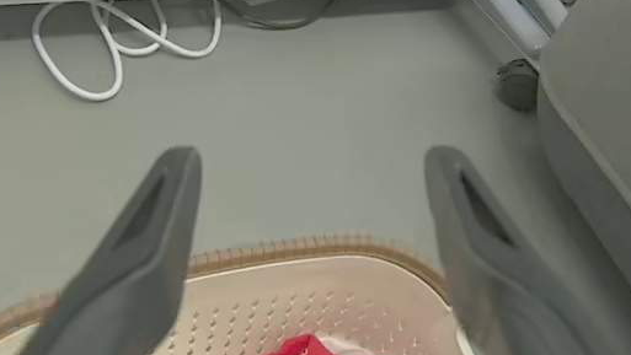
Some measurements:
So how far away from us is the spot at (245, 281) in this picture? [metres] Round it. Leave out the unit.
0.36
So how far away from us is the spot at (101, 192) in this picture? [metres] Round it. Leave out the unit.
0.53
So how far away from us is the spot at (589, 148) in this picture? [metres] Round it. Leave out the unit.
0.52
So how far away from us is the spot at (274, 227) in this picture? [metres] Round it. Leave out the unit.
0.55
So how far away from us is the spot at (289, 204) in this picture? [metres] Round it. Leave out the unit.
0.57
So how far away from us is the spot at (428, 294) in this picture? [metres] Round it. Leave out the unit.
0.36
